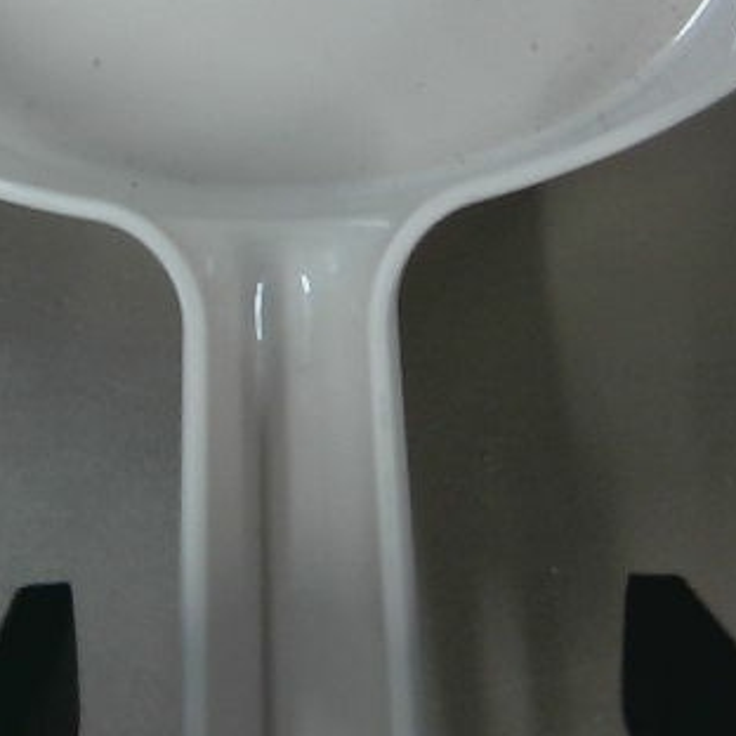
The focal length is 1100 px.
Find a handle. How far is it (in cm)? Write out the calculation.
Position in the image: (300, 649)
Opposite edges: (183, 510), (407, 505)
Size in the image = √((407 - 183)² + (510 - 505)²) = 224 px
Actual size ≈ 3.1 cm
Distance = focal length · actual size / size in the image = 1100 · 3.1 / 224 = 15.2 cm
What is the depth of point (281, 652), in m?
0.152
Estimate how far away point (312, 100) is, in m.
0.223
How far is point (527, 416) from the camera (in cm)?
21.2
